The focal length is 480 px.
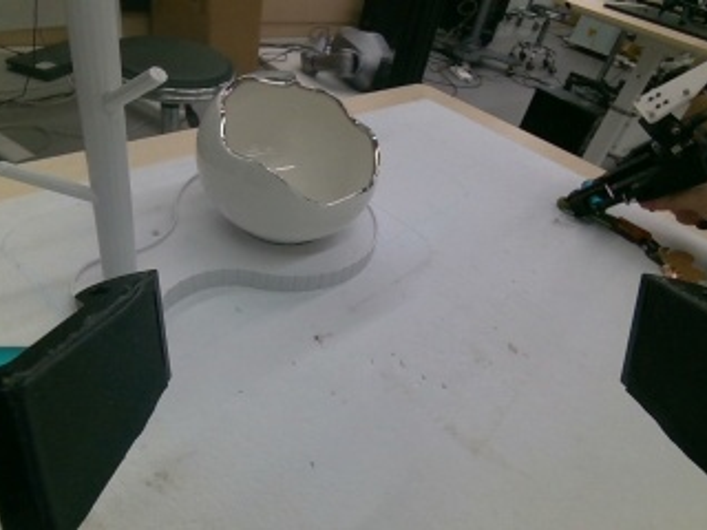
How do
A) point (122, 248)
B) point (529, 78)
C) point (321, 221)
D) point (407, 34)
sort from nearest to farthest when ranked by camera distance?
1. point (122, 248)
2. point (321, 221)
3. point (407, 34)
4. point (529, 78)

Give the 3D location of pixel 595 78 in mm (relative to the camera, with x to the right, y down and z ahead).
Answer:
(1835, -1418, 3643)

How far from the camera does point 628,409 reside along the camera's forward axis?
33.7 cm

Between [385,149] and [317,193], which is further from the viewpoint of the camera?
[385,149]

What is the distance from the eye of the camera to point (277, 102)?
0.372 metres

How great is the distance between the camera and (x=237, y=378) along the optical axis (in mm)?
287

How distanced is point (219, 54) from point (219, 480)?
1.251m

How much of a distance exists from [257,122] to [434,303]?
0.198 m

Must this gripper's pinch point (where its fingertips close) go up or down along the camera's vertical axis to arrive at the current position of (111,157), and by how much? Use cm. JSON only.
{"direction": "up", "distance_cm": 6.2}

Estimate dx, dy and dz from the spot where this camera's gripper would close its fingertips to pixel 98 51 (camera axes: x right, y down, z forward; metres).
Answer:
(-0.122, -0.103, 0.097)

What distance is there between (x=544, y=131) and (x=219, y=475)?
232.5cm

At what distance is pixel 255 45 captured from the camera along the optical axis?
239.0cm

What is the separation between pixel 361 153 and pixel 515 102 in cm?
314.3

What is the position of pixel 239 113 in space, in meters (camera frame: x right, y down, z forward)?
(-0.084, -0.112, 0.353)

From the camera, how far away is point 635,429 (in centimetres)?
32.4

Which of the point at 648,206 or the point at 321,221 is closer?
the point at 321,221

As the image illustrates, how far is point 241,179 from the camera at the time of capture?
313mm

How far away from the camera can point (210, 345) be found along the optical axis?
301 millimetres

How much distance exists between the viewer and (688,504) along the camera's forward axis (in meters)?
0.288

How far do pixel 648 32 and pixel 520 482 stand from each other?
1.972 m

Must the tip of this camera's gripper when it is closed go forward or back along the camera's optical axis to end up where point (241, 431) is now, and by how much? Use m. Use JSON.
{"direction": "forward", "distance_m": 0.147}

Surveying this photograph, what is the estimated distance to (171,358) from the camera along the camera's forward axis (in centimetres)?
28.7

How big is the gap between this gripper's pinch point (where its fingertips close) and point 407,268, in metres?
0.297

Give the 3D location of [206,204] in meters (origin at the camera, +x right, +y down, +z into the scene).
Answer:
(-0.121, -0.050, 0.392)

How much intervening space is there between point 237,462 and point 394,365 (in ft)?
0.393

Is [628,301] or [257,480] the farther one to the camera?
[628,301]

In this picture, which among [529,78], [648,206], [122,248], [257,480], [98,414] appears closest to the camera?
[98,414]
